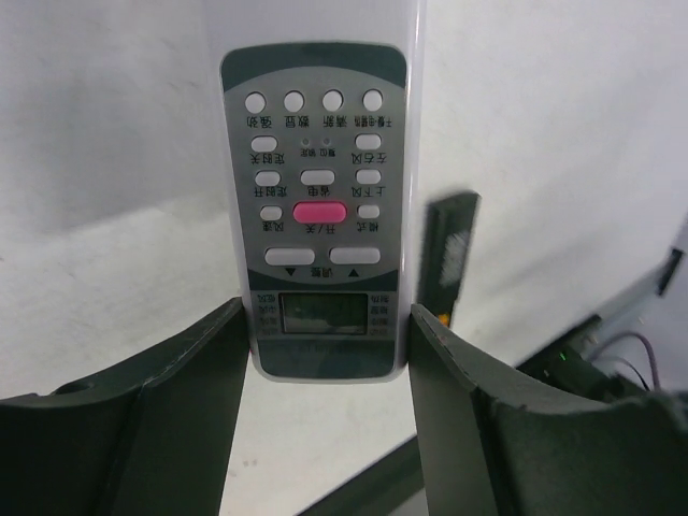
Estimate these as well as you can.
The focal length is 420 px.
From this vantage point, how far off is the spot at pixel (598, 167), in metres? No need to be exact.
0.37 m

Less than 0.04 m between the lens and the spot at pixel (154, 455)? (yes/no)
no

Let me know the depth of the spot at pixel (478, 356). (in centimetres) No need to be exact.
10 cm

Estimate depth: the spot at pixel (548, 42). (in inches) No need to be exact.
10 in

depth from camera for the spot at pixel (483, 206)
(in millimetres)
307 mm

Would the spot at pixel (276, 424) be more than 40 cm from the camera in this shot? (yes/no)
no

